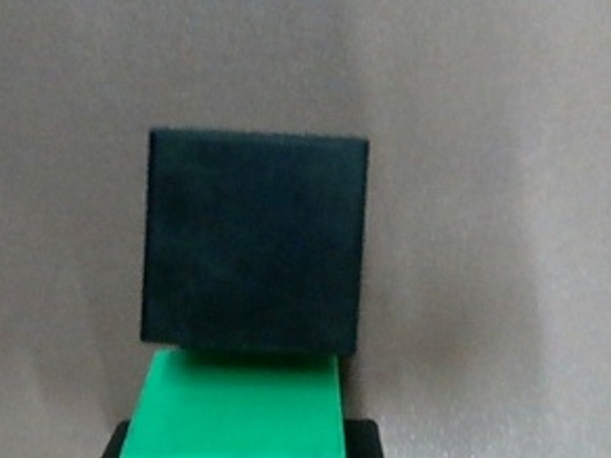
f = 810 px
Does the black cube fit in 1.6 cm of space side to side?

no

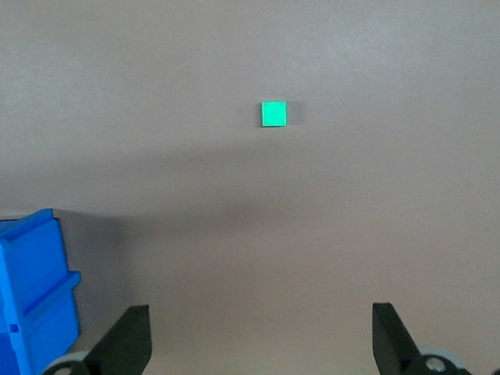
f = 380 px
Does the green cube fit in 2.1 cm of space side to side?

no

